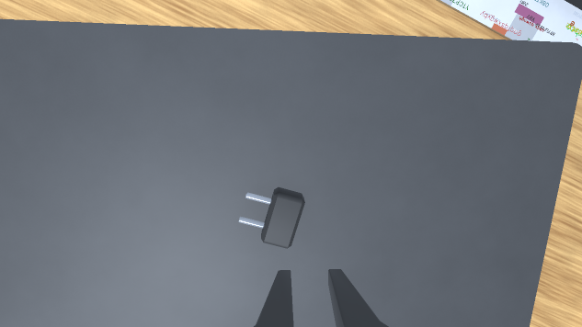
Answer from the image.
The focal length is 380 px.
What's the depth of the plug at [279, 217] in this frame?
A: 3 centimetres B: 6 centimetres C: 26 centimetres D: 13 centimetres
C
Estimate depth: the spot at [499, 268].
A: 56 centimetres B: 30 centimetres C: 16 centimetres D: 9 centimetres
B
Estimate depth: the spot at [279, 95].
A: 10 centimetres B: 16 centimetres C: 43 centimetres D: 26 centimetres
D
